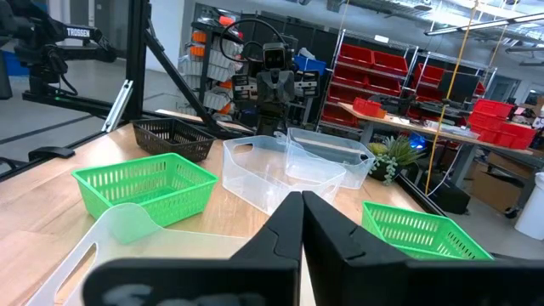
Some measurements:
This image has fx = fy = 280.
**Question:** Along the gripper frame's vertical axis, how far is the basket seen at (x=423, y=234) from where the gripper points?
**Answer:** 21.5 cm down.

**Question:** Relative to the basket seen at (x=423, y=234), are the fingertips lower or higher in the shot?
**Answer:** Higher.

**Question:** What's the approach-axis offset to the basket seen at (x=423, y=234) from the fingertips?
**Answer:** 26.4 cm.

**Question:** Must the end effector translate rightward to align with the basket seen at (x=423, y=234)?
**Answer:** Yep.

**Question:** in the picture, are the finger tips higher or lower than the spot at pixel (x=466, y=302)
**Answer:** Higher.

